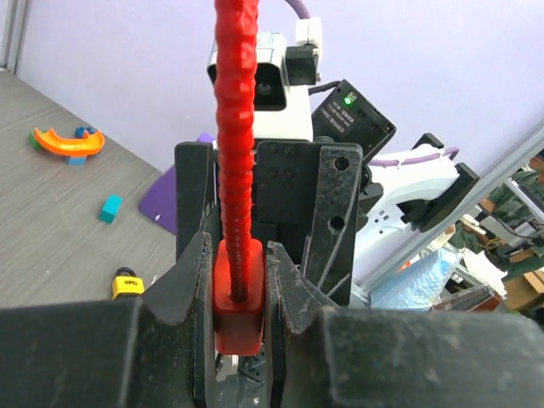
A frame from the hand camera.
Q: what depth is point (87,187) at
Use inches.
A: roughly 27.0 in
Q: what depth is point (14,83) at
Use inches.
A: roughly 30.7 in
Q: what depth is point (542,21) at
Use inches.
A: roughly 24.9 in
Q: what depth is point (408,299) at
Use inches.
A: roughly 34.1 in
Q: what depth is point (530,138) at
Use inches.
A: roughly 27.9 in
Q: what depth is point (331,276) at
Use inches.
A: roughly 8.5 in
